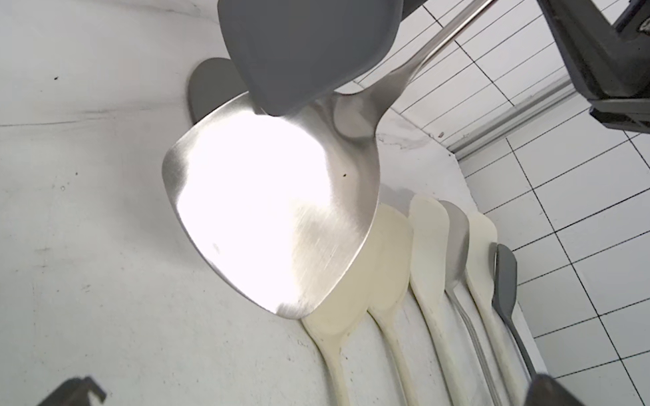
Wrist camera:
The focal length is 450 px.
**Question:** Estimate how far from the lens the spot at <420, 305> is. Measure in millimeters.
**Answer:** approx. 489 millimeters

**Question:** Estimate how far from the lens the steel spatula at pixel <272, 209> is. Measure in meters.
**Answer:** approx. 0.245 meters

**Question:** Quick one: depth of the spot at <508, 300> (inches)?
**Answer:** approx. 26.5 inches

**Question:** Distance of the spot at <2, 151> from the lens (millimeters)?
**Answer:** approx. 210 millimeters

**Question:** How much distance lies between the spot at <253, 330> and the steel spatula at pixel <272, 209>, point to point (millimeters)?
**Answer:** approx. 92 millimeters

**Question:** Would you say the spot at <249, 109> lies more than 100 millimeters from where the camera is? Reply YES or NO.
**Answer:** YES

